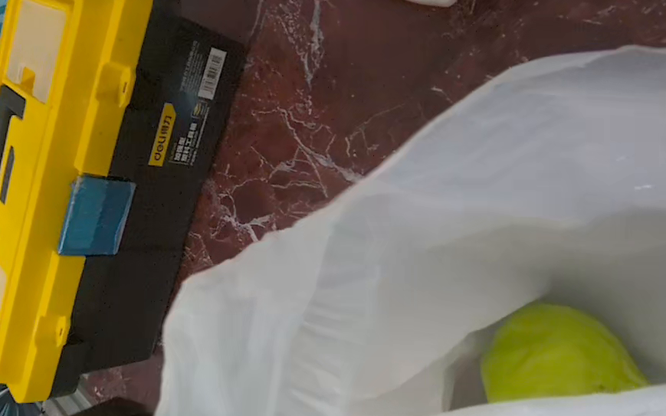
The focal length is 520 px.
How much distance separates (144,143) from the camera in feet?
1.360

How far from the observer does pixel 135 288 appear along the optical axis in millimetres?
469

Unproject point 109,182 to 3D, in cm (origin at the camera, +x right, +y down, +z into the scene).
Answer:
(-18.1, -1.9, 39.2)

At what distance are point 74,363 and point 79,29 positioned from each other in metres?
0.278

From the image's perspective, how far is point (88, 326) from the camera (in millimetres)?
434

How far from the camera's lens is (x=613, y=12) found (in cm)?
34.6

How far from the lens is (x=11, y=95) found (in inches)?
15.69

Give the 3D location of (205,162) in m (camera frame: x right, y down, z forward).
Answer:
(-0.125, -0.042, 0.490)

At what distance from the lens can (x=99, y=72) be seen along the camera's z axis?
361 millimetres

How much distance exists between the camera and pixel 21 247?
37.2 cm

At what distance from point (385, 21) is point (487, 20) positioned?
0.073m

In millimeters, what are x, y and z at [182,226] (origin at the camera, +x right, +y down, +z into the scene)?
(-150, 17, 496)

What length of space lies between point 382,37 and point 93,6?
0.219 m

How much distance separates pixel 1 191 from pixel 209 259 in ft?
0.676

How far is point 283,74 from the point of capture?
1.531ft

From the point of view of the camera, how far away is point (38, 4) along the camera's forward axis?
380 mm
